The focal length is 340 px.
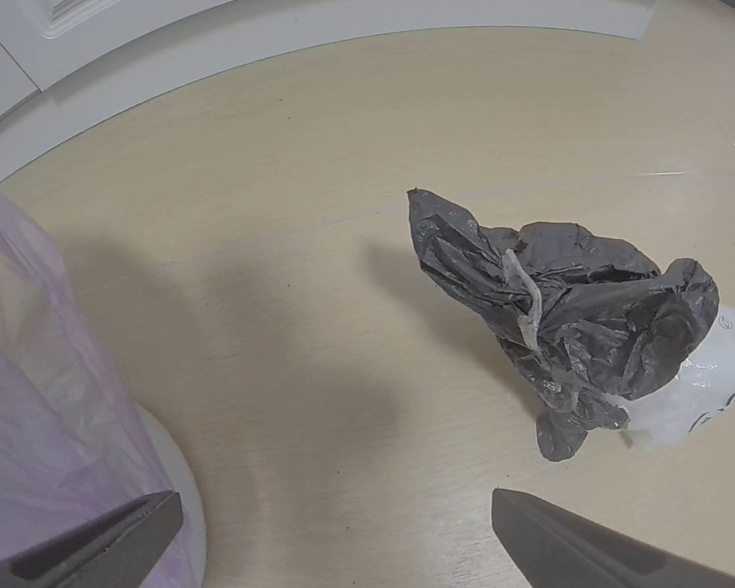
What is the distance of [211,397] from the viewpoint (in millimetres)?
197

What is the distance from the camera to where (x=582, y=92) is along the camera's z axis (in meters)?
0.30

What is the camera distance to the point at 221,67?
0.33 m

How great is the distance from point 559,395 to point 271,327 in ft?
0.56

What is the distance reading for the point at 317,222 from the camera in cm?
24.3

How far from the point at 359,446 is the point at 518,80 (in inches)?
14.50

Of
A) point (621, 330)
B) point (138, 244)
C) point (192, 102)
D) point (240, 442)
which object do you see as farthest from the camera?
point (192, 102)

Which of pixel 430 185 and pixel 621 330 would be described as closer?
pixel 621 330

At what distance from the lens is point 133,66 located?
0.945 ft

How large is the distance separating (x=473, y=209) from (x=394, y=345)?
116 mm

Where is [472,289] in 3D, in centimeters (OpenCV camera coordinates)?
(4.0, -0.2, 12.7)

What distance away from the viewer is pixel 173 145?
0.29 m

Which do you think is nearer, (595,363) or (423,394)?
(595,363)

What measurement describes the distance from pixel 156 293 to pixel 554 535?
271mm

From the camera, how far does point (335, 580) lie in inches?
5.94

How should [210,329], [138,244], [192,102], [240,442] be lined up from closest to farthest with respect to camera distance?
[240,442]
[210,329]
[138,244]
[192,102]

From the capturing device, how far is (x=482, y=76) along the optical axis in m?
0.31

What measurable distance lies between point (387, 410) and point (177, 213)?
0.23m

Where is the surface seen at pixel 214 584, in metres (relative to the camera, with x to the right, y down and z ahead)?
(-0.091, 0.178, 0.149)

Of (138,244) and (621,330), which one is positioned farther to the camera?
(138,244)

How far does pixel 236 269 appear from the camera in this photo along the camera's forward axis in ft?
0.76

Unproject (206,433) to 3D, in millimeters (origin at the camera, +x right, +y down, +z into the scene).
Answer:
(-102, 87, 188)

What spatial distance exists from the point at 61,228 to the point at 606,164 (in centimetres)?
52.5
